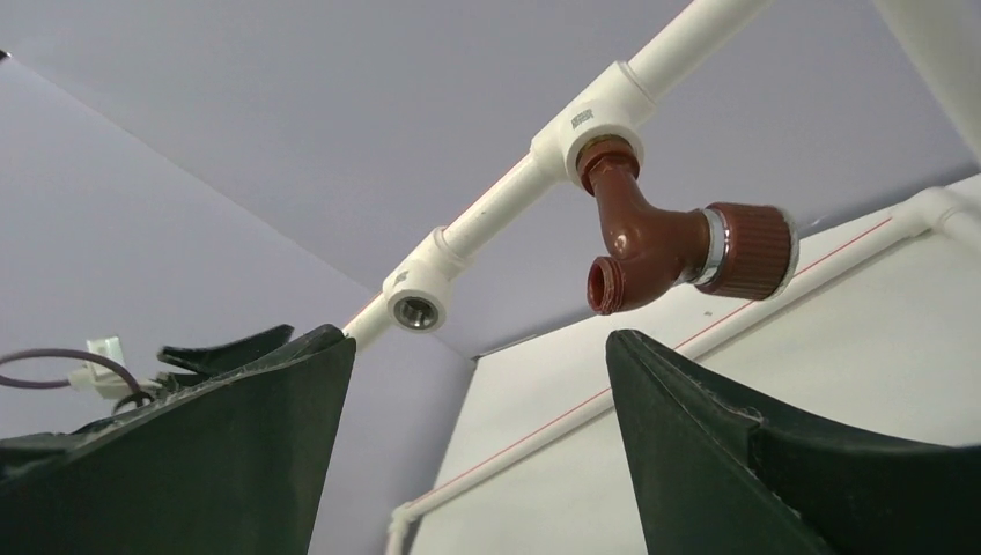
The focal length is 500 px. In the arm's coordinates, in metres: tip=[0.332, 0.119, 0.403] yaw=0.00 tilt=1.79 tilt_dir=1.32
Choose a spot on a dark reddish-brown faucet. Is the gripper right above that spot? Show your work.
Dark reddish-brown faucet: at (720, 248)
Where the gripper would land: below the picture
Offset right in the picture ~ 0.066 m
Offset up in the picture ~ 0.041 m
Picture right, in the arm's axes = (cos(yaw), sin(yaw)) = (cos(0.00), sin(0.00)) = (1.000, 0.000)
Picture up, in the arm's axes = (-sin(yaw), cos(yaw)) = (0.000, 1.000)
Move = offset right * picture right + offset up * picture up = 0.066 * (1.000, 0.000) + 0.041 * (0.000, 1.000) = (0.066, 0.041) m
New position = tip + move = (0.332, 0.119) + (0.066, 0.041) = (0.398, 0.160) m
Length of the move = sqrt(0.066**2 + 0.041**2) = 0.078 m
Lined up (within 0.02 m)? 0.078 >= 0.02, so no
